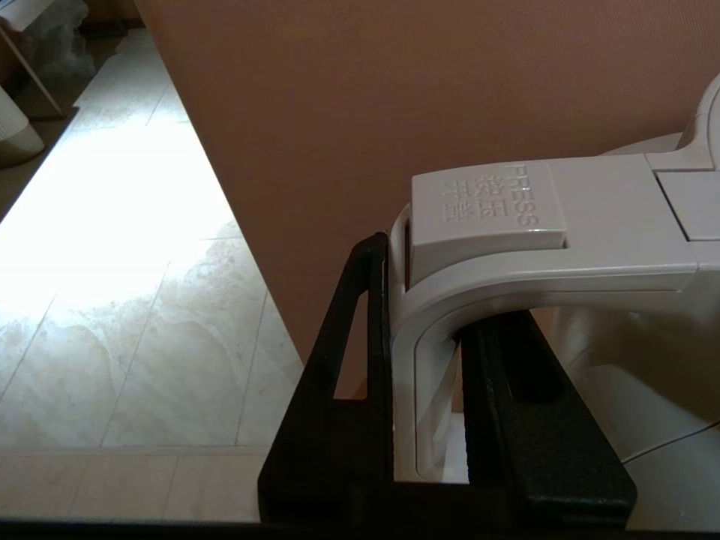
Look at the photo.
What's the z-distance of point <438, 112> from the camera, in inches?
It's about 16 in away.

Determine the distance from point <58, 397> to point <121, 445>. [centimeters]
Roughly 22 cm.

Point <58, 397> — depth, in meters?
It's about 1.16 m away.

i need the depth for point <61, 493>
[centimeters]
Somewhere near 102 cm.

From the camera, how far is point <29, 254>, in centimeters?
About 149 cm from the camera.

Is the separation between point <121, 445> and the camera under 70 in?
Yes.

